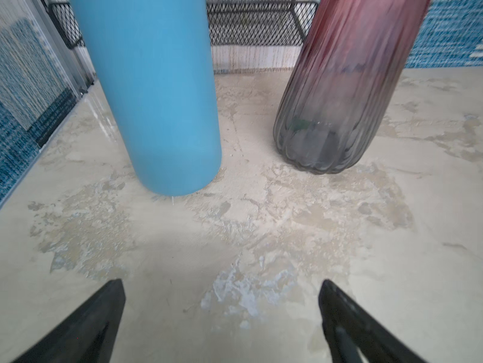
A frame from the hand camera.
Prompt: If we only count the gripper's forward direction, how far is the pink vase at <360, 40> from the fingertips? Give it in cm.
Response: 11.3 cm

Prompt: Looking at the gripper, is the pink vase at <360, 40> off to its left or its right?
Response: right

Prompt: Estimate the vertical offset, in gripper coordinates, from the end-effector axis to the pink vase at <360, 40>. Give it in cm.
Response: up: 10.4 cm

